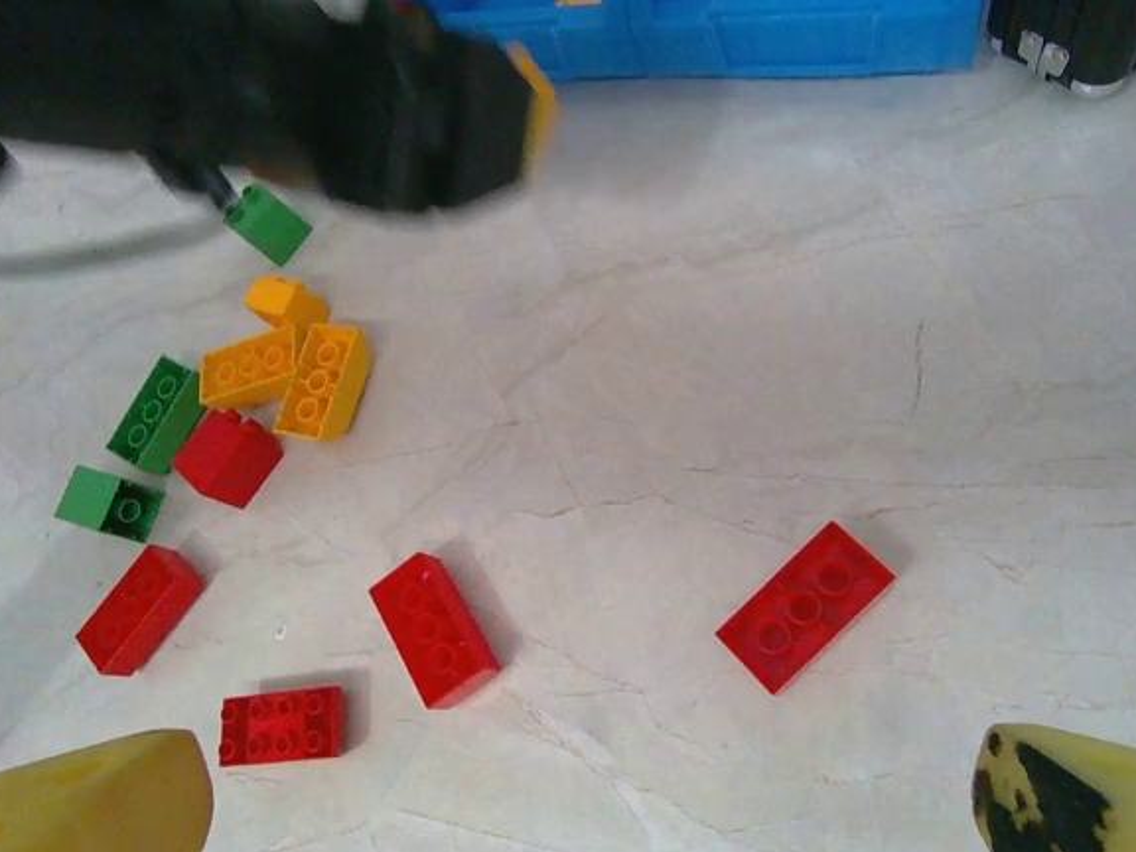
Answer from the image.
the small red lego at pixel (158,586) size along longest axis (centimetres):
7.0
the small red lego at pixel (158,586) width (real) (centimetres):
3.7
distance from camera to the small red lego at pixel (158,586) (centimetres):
40.4
